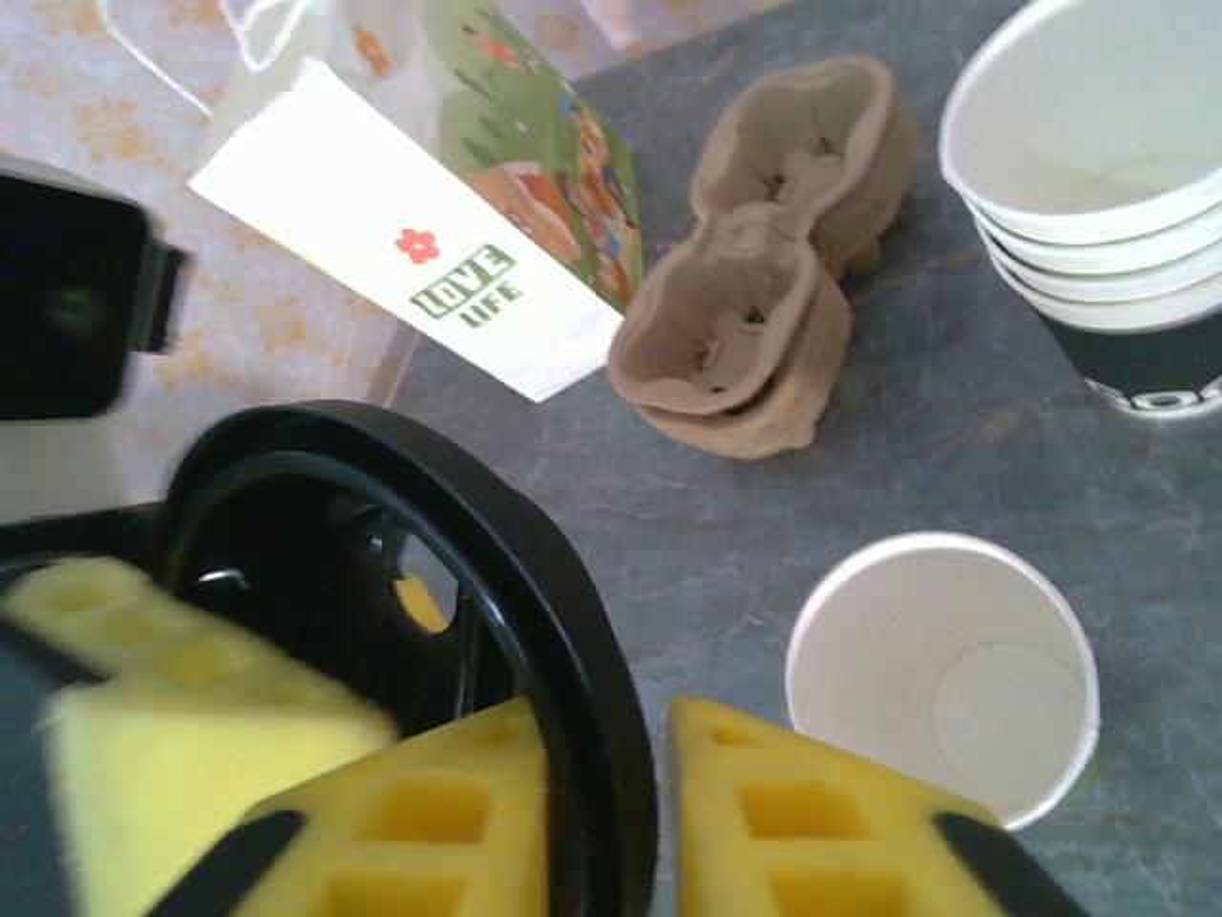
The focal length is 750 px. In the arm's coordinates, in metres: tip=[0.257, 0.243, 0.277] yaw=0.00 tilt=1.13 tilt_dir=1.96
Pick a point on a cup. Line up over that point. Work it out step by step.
Cup: at (936, 602)
Where the gripper would land: (1074, 837)
Gap right in the image ≈ -0.006 m
Gap up in the image ≈ 0.066 m
Image right, in the arm's axes = (cos(yaw), sin(yaw)) = (cos(0.00), sin(0.00)) = (1.000, 0.000)
Image up, in the arm's axes = (-sin(yaw), cos(yaw)) = (0.000, 1.000)
Move = gap right × image right + gap up × image up = -0.006 × (1.000, 0.000) + 0.066 × (0.000, 1.000) = (-0.006, 0.066) m
Goal = tip + move = (0.257, 0.243) + (-0.006, 0.066) = (0.251, 0.309) m
Length of the move = √((-0.006)² + 0.066²) = 0.066 m
Lined up to begin with (within 0.02 m)? 0.066 ≥ 0.02, so no
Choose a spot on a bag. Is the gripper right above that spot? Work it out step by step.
Bag: at (405, 144)
Where the gripper would land: (1074, 837)
Gap right in the image ≈ -0.174 m
Gap up in the image ≈ 0.308 m
Image right, in the arm's axes = (cos(yaw), sin(yaw)) = (cos(0.00), sin(0.00)) = (1.000, 0.000)
Image up, in the arm's axes = (-sin(yaw), cos(yaw)) = (0.000, 1.000)
Move = gap right × image right + gap up × image up = -0.174 × (1.000, 0.000) + 0.308 × (0.000, 1.000) = (-0.174, 0.308) m
Goal = tip + move = (0.257, 0.243) + (-0.174, 0.308) = (0.083, 0.551) m
Length of the move = √((-0.174)² + 0.308²) = 0.354 m
Lined up (within 0.02 m)? 0.354 ≥ 0.02, so no
